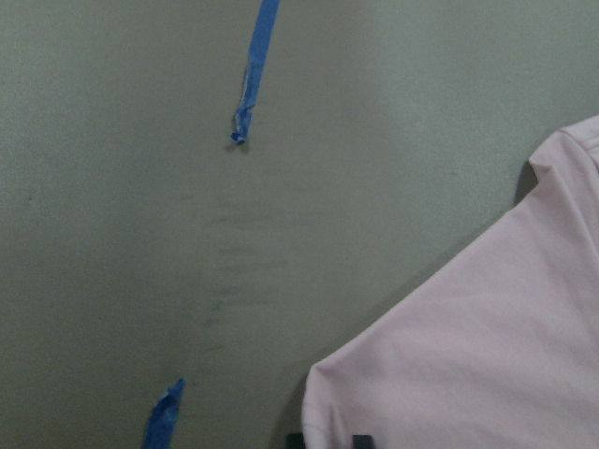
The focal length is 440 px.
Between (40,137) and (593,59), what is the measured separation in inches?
11.76

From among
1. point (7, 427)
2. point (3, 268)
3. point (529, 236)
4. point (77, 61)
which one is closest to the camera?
point (7, 427)

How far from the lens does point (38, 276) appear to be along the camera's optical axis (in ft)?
0.579

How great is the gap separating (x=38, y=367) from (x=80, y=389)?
0.019 m

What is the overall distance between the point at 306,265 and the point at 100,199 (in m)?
0.095

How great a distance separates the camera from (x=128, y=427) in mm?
157

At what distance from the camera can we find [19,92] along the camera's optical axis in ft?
0.700

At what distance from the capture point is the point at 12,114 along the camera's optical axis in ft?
0.681

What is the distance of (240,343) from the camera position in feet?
0.561

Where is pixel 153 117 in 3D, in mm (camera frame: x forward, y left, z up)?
(212, 71, 53)

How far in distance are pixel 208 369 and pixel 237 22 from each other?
184mm

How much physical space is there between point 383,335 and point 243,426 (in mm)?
63

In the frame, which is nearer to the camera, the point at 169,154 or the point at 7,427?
the point at 7,427

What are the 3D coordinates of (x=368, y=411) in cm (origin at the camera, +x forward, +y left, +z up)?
(16.3, -2.6, -6.9)

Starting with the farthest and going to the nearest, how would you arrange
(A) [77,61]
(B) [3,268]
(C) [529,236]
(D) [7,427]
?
(A) [77,61], (C) [529,236], (B) [3,268], (D) [7,427]

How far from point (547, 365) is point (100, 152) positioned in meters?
0.214

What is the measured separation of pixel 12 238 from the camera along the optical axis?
7.18 inches

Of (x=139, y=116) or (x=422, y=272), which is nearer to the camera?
(x=422, y=272)

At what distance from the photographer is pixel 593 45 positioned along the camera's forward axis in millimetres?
253

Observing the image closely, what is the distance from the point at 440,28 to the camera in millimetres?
250

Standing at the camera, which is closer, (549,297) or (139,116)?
(549,297)

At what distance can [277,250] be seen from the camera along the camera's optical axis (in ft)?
0.617

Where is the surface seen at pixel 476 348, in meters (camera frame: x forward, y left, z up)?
(0.176, -0.072, -0.049)
